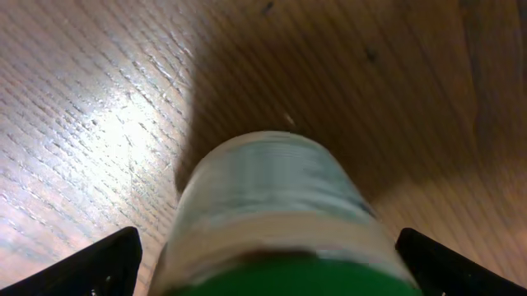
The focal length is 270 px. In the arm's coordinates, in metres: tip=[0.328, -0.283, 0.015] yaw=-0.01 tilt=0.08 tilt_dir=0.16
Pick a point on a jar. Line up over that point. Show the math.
Jar: at (276, 189)
Where the gripper would land: (258, 201)
Gap right in the image ≈ 0.003 m
Gap up in the image ≈ 0.029 m
Image right, in the arm's axes = (cos(yaw), sin(yaw)) = (cos(-0.01), sin(-0.01)) = (1.000, -0.010)
Image up, in the arm's axes = (-sin(yaw), cos(yaw)) = (0.010, 1.000)
Move = gap right · image right + gap up · image up = 0.003 · (1.000, -0.010) + 0.029 · (0.010, 1.000) = (0.003, 0.029) m
Target = tip + move = (0.328, -0.283) + (0.003, 0.029) = (0.331, -0.254) m
Length of the move = √(0.003² + 0.029²) = 0.029 m
Already lined up (within 0.02 m)? 0.029 ≥ 0.02, so no
